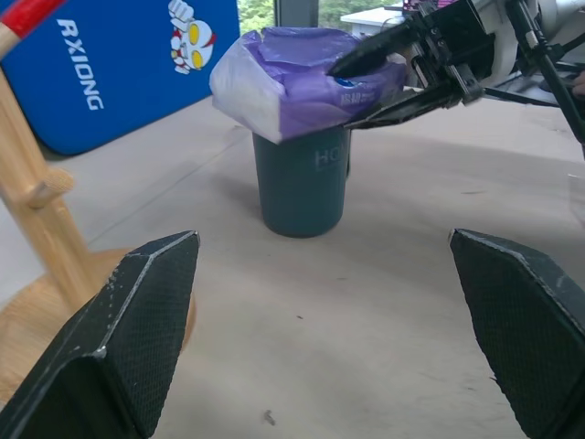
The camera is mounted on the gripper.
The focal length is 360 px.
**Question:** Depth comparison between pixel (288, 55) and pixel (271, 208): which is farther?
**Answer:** Pixel (271, 208)

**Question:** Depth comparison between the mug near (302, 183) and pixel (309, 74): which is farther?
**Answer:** The mug near (302, 183)

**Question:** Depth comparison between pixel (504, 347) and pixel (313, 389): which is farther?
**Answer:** Pixel (313, 389)

